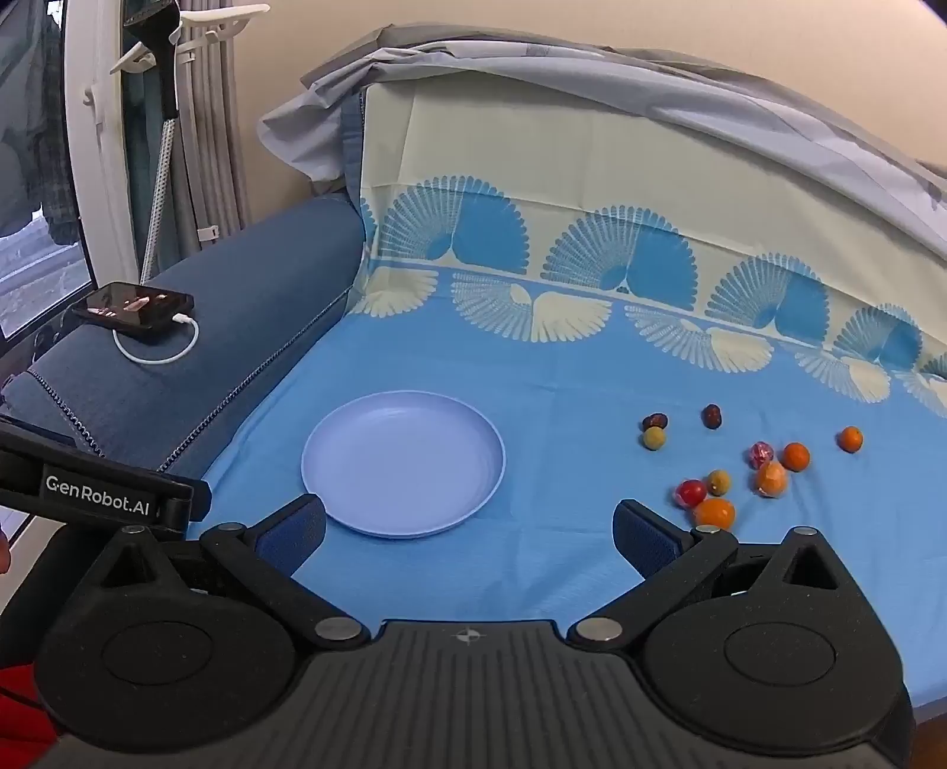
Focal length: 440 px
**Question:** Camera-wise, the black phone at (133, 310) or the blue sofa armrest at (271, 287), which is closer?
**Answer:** black phone

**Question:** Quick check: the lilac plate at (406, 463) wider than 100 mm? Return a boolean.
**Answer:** True

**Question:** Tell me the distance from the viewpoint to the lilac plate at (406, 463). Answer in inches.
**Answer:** 17.2

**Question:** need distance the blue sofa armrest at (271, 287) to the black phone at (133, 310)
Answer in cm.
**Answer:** 19.7

